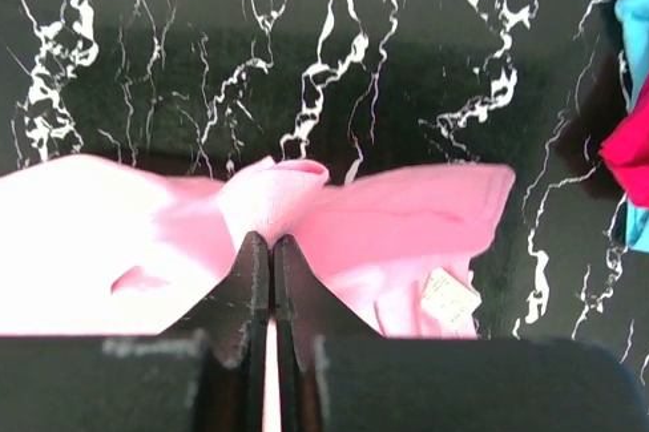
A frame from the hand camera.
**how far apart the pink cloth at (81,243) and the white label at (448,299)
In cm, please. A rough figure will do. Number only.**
28

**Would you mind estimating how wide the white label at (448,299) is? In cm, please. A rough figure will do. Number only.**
4

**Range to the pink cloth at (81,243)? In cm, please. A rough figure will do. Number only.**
41

